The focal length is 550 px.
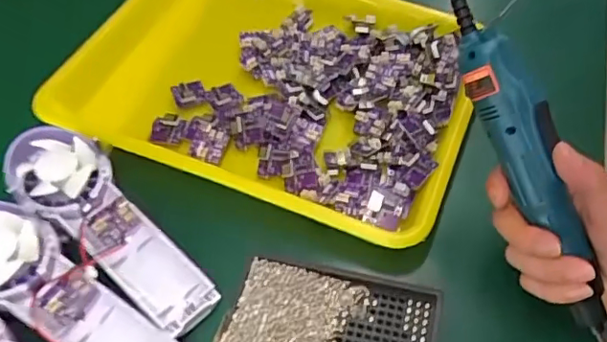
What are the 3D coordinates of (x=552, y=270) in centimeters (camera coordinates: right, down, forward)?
(15.6, 6.3, 33.3)

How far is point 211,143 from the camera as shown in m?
0.448

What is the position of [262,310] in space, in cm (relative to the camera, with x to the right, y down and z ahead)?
(-2.6, 9.1, 36.3)

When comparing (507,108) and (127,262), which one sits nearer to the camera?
(507,108)

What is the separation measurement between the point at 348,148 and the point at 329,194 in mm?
48

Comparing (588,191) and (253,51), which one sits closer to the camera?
(588,191)

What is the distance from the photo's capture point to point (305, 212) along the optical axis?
0.397 m

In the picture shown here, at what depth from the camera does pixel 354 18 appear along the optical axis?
0.516 m

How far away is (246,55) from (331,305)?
248 mm

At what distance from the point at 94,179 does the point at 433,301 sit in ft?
0.845

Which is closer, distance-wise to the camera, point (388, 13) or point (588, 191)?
point (588, 191)

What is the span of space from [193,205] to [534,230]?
24.4 cm

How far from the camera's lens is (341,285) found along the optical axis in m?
0.376

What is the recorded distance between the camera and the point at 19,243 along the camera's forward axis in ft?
1.197

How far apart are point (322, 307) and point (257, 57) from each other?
23.7 centimetres

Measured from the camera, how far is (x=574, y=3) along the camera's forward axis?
0.973m

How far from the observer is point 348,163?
437 millimetres

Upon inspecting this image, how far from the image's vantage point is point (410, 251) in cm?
38.3

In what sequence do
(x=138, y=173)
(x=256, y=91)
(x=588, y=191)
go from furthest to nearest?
(x=256, y=91) → (x=138, y=173) → (x=588, y=191)

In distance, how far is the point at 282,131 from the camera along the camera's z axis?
44.5 cm

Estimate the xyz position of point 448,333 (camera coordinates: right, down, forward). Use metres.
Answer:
(0.119, 0.133, 0.443)

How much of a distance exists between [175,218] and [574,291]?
0.937 feet

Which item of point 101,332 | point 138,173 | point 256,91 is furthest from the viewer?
point 256,91
